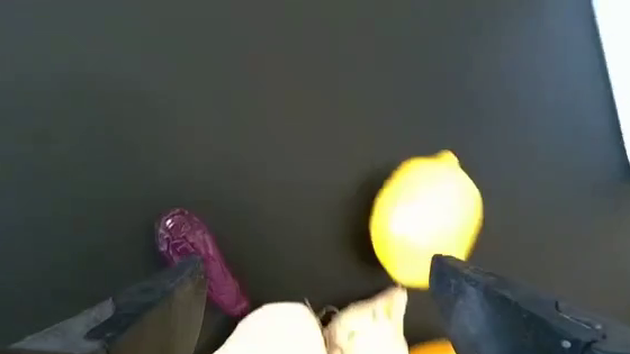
- What is the remaining forward travel for the fingers to reach the purple eggplant seen at <186, 239>? Answer in cm. Return JSON.
- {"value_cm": 3.9}
- Based on the hand-eye camera, up or down to aim at the garlic bulb seen at <368, 352>? Return JSON.
- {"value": "down"}
- Which way to the lemon seen at <425, 219> from the tool tip, left or right? Return JSON.
- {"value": "right"}
- How much further along its pointing direction must the tool tip go to reach the level of the garlic bulb seen at <368, 352>? Answer in cm. Return JSON.
- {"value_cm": 2.6}
- how far in front of the tool tip is the lemon seen at <425, 219>, along the approach
Answer in cm. Return JSON.
- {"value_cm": 5.2}
- Whether the purple eggplant seen at <186, 239> is to the gripper's right. Return JSON.
- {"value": false}
- Left or right: where is the garlic bulb seen at <368, 352> relative to the jaws? Return JSON.
- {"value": "right"}
